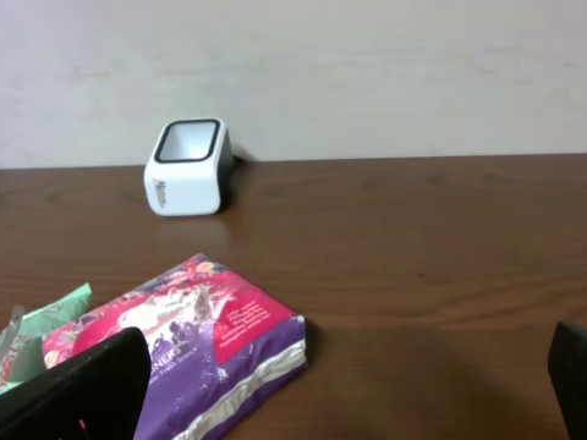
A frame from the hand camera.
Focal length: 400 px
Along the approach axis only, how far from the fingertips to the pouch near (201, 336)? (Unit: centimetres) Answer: 11.2 centimetres
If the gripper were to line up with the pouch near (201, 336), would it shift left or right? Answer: left
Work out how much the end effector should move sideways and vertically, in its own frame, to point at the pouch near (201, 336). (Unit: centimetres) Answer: left by 8.5 centimetres and down by 9.1 centimetres
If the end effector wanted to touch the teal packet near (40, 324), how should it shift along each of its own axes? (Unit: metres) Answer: left by 0.221 metres, down by 0.118 metres and forward by 0.154 metres
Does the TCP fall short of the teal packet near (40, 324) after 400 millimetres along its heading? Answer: no
